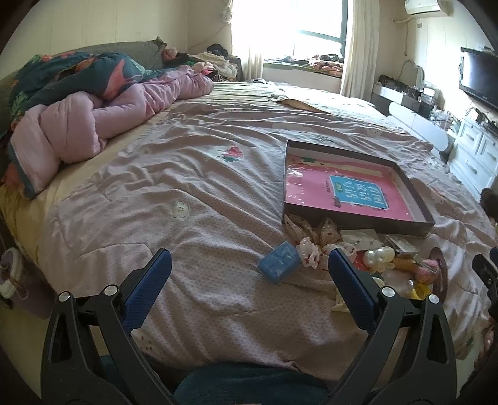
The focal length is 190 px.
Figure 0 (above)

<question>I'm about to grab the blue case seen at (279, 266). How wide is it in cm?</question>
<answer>3</answer>
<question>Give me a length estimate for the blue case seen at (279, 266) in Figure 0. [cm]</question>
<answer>4</answer>
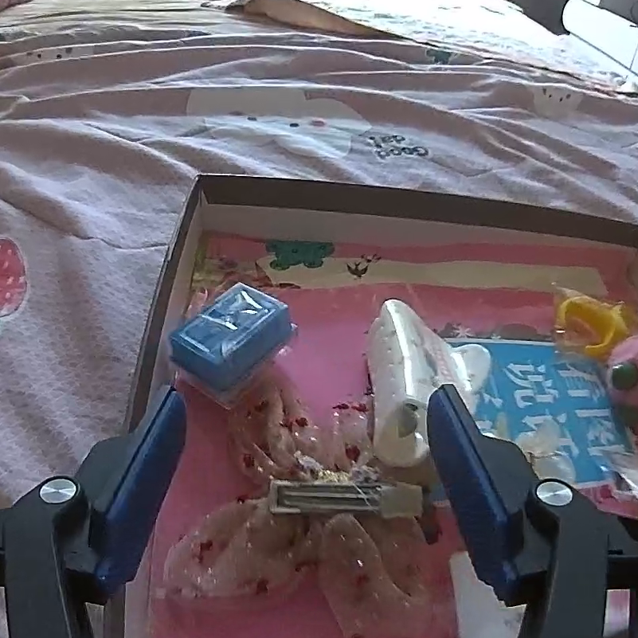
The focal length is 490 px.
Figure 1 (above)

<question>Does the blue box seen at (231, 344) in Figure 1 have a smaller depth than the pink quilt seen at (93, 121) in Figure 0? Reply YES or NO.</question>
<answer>YES</answer>
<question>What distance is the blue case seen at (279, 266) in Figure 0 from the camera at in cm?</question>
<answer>19</answer>
